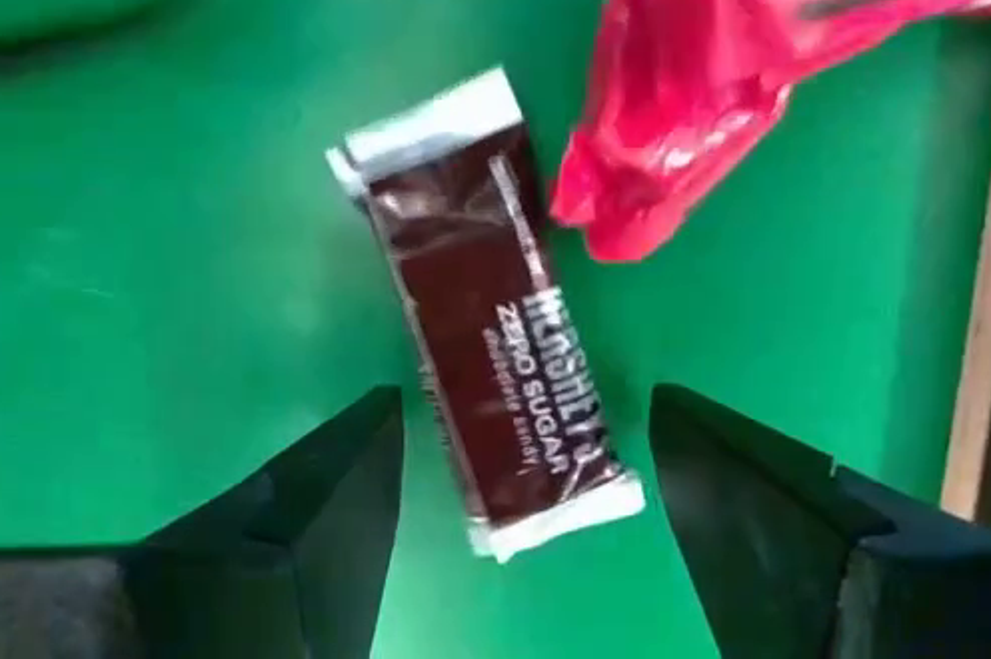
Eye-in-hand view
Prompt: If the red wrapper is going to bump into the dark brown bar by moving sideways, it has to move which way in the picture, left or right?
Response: left

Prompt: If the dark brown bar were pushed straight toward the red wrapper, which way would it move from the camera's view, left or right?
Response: right

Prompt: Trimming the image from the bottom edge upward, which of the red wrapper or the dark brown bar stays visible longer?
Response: the red wrapper

